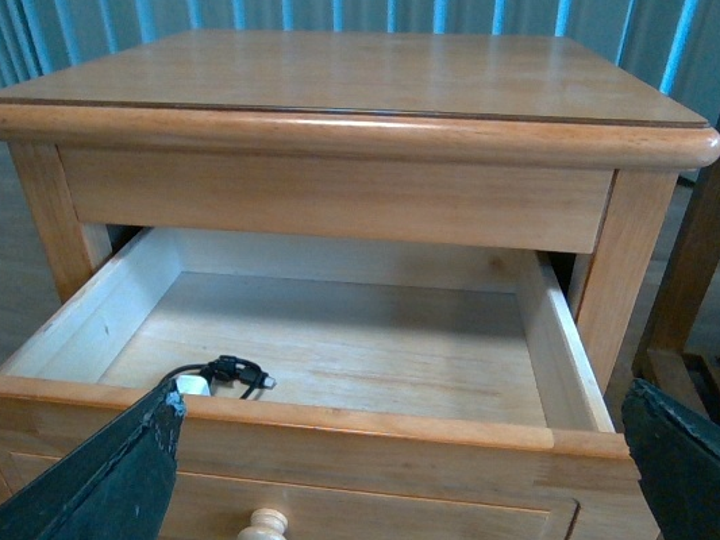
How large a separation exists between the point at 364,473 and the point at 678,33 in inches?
64.20

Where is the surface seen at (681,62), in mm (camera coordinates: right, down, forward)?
(882, -569, 1484)

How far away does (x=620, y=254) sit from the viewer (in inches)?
14.34

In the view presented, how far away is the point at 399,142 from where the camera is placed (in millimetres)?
324

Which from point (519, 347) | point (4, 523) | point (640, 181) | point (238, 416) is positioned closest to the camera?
point (4, 523)

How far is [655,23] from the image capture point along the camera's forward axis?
56.70 inches

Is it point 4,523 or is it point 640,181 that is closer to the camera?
point 4,523

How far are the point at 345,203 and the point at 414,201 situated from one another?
46 mm

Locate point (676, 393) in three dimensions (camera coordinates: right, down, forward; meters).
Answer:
(0.437, 0.171, 0.747)

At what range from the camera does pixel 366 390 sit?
40.4 cm

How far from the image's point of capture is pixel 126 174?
0.364 meters

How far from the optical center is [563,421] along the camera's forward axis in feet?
1.106

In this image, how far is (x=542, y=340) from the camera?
1.329 ft

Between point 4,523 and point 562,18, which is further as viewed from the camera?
point 562,18

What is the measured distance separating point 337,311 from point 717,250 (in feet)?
1.825

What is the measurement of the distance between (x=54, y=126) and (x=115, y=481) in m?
0.336

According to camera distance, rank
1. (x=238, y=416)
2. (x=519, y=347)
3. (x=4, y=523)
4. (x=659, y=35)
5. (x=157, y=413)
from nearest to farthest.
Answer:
(x=4, y=523), (x=157, y=413), (x=238, y=416), (x=519, y=347), (x=659, y=35)

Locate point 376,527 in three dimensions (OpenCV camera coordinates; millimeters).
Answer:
(8, 128, 267)

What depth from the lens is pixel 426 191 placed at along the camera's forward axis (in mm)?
350

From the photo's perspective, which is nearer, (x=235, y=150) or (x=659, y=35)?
(x=235, y=150)

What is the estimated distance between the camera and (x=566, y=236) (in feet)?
1.183

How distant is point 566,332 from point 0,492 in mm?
349

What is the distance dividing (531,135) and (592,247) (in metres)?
0.097
